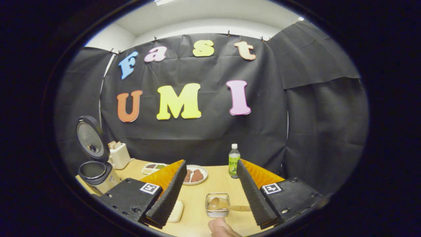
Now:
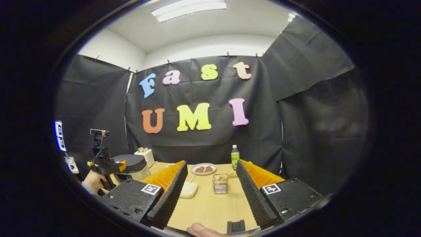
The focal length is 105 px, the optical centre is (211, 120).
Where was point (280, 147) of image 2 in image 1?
[284, 145]
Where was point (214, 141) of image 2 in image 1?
[204, 135]
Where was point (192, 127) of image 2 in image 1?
[176, 115]
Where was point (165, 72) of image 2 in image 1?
[149, 49]
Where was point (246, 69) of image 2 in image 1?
[249, 49]
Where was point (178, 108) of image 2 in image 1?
[159, 89]
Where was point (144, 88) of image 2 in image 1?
[123, 68]
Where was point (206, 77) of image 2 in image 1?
[199, 53]
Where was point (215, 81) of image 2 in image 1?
[210, 59]
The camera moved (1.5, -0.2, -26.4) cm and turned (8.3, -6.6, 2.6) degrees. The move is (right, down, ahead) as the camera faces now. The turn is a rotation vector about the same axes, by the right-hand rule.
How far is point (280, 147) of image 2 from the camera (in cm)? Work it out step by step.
In image 1: (284, 145)
Lens distortion: too large to triangulate
Depth by eye ≈ 89.2 cm
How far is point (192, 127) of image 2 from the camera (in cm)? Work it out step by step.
In image 1: (176, 115)
Lens distortion: small
With the camera's turn undone = (176, 115) rotated by (-8.3, 6.6, -2.6) degrees = (189, 131)
Parallax in y = 131 - 127 = 4 px, too small to triangulate
Depth by eye ≈ 106.9 cm
